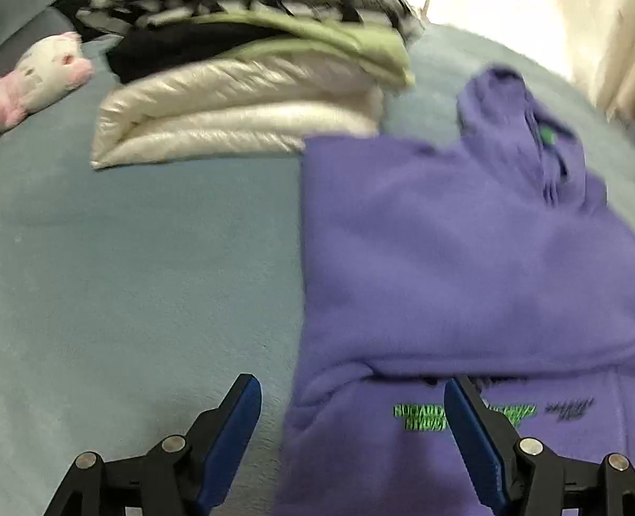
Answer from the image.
Q1. How far into the scene is the purple zip hoodie located at (456, 255), counting from the camera?
A1. Approximately 184 mm.

Q2. The blue-grey bed located at (112, 267) — depth?
A2. Looks like 192 mm.

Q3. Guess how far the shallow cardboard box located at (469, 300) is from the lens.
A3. The camera can't see the shallow cardboard box from here.

